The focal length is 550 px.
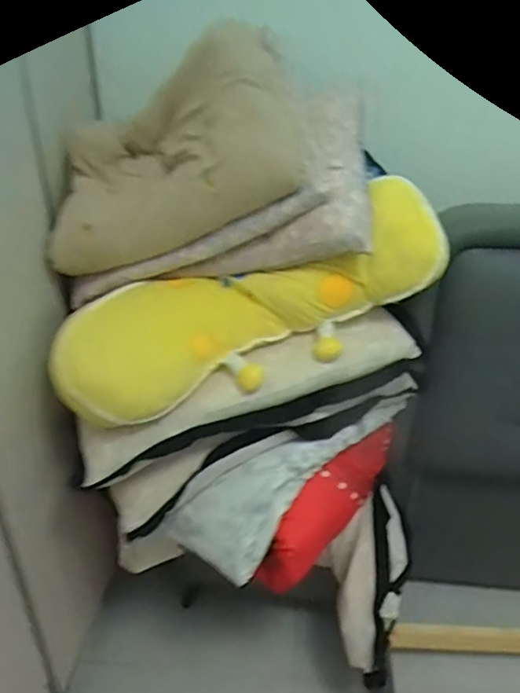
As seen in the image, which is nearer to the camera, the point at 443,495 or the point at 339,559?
the point at 339,559

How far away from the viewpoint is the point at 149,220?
1005mm

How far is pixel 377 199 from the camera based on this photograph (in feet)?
2.990

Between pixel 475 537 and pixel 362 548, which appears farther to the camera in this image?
pixel 475 537

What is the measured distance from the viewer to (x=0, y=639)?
0.671 m

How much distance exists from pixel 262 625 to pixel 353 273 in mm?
1031

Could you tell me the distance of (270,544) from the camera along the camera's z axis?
3.309ft

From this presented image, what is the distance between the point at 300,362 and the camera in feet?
3.268

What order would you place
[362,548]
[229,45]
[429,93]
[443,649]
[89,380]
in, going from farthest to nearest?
[429,93] > [443,649] > [362,548] > [89,380] > [229,45]

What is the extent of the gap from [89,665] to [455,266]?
1302 mm

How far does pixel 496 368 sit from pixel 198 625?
39.62 inches

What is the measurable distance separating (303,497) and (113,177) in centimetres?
67.5

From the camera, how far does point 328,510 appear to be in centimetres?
108.3

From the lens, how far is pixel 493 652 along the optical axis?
136.4 centimetres

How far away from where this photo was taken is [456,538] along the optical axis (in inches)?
57.45

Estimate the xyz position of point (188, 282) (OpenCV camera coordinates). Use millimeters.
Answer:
(-132, -117, 1016)

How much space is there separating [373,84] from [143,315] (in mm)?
1044

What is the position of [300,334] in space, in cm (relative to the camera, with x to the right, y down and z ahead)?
(7.7, -2.3, 105.6)

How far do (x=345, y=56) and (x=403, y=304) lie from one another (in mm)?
817

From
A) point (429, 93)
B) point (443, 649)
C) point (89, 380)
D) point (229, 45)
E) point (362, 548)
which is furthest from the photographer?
point (429, 93)

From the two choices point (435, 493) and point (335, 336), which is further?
point (435, 493)

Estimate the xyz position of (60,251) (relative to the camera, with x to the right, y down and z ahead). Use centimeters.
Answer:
(-32.7, -15.5, 90.5)

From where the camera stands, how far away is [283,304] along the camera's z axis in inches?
40.78
